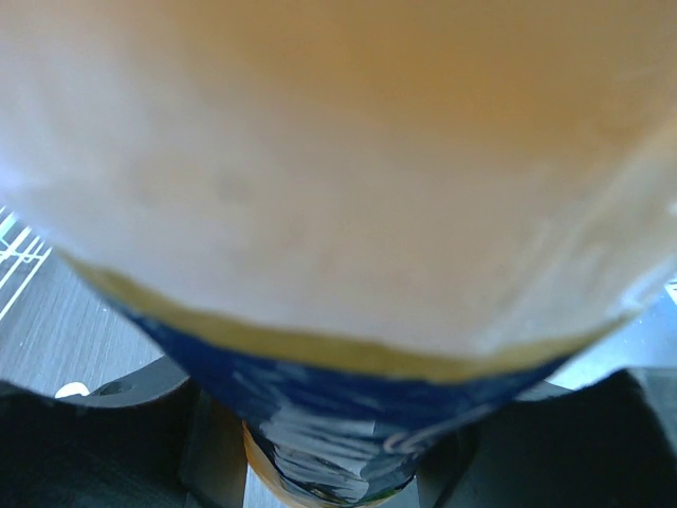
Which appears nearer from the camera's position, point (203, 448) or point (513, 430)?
point (513, 430)

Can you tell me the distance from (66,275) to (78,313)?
0.219 ft

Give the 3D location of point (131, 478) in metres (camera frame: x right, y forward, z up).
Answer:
(-0.030, 0.059, -0.032)

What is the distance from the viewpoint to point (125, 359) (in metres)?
0.47

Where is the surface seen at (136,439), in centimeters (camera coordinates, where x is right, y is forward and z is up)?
(-3.0, 6.1, -2.7)

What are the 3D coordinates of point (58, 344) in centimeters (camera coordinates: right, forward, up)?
(-32.3, 47.2, -10.1)

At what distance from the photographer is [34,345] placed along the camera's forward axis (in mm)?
469

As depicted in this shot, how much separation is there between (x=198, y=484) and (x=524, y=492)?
5.9 centimetres

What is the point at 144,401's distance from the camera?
64 millimetres

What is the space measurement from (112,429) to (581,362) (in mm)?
565

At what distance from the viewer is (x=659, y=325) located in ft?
1.79

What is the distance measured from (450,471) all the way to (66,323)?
21.13 inches

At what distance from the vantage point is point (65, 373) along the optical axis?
45.2 cm

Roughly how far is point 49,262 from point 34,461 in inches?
24.05

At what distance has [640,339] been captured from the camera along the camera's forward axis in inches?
20.89

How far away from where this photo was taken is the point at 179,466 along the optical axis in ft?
0.24

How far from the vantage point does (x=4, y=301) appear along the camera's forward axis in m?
0.50

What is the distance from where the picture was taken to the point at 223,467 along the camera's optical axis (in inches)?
3.77
